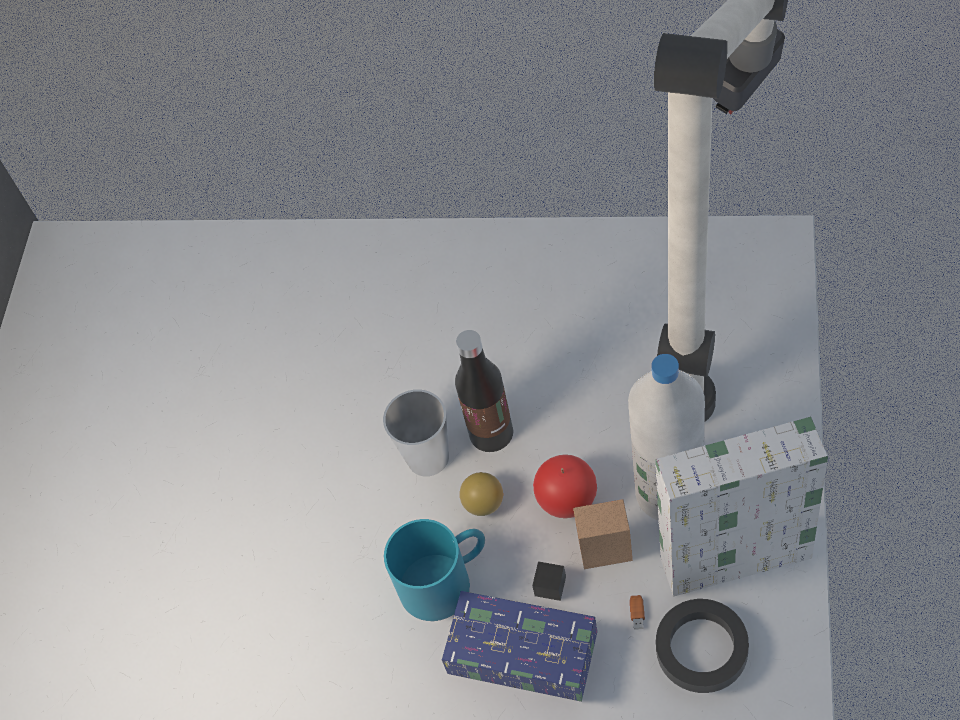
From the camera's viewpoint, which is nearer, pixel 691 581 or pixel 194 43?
pixel 691 581

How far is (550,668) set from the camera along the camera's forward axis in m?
1.72

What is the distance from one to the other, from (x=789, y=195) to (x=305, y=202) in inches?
42.55

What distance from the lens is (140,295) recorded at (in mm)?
2160

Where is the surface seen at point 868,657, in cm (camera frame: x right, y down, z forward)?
(69.3, 53.1, 260.0)

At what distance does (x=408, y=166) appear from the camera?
3339 millimetres

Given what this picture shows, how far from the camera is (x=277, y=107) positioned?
3.49m

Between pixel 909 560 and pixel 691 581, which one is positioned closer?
pixel 691 581

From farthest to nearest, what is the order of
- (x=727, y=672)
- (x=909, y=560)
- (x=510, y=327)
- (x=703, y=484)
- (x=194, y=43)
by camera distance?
(x=194, y=43) > (x=909, y=560) > (x=510, y=327) > (x=727, y=672) > (x=703, y=484)

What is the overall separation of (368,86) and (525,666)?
80.95 inches

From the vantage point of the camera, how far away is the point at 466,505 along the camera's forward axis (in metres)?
1.86

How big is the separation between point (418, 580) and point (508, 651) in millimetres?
174

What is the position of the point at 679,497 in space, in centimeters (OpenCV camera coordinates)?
(21.6, 14.9, 157.9)

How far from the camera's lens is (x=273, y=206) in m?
3.33

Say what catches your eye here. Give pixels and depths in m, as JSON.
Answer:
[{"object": "USB stick", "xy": [637, 611], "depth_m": 1.791}]

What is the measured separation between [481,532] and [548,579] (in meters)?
0.10

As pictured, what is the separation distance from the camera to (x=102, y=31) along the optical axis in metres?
3.70

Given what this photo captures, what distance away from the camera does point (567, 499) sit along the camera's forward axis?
5.985 ft
